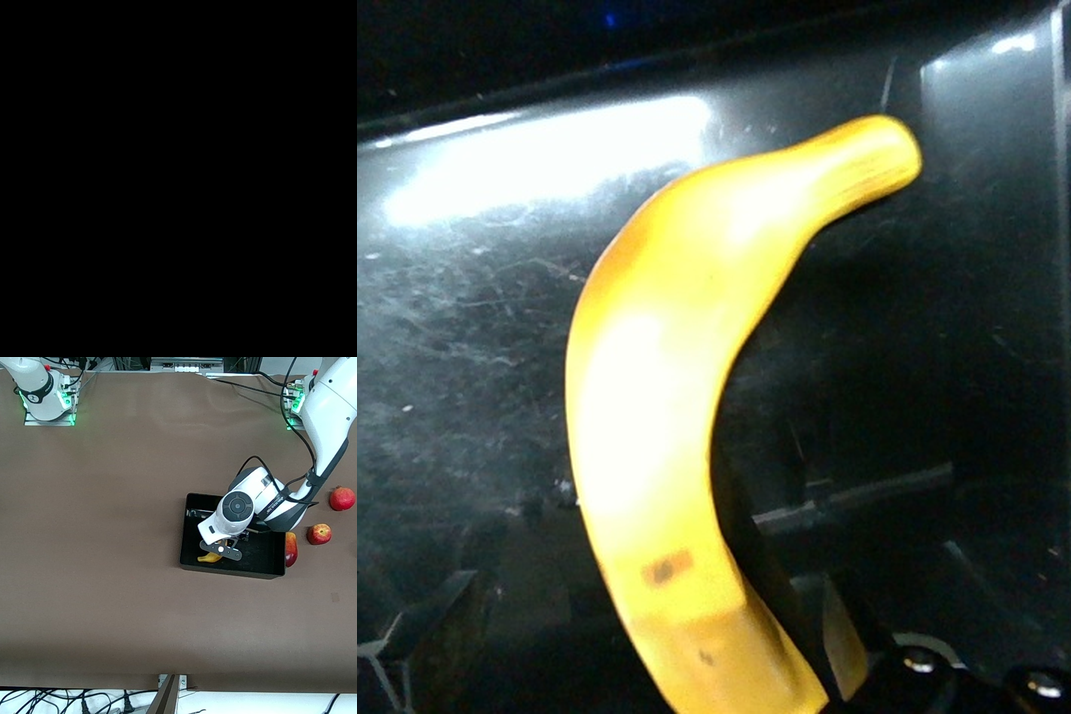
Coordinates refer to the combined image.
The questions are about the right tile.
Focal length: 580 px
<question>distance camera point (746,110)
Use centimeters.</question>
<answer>about 14.2 centimeters</answer>
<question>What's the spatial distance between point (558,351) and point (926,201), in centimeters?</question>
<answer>about 10.5 centimeters</answer>
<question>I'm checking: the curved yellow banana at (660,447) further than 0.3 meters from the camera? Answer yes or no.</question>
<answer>no</answer>
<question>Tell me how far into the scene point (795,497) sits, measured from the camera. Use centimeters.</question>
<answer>about 17.1 centimeters</answer>
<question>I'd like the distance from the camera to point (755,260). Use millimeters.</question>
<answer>about 122 millimeters</answer>
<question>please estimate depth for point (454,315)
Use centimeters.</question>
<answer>about 15.2 centimeters</answer>
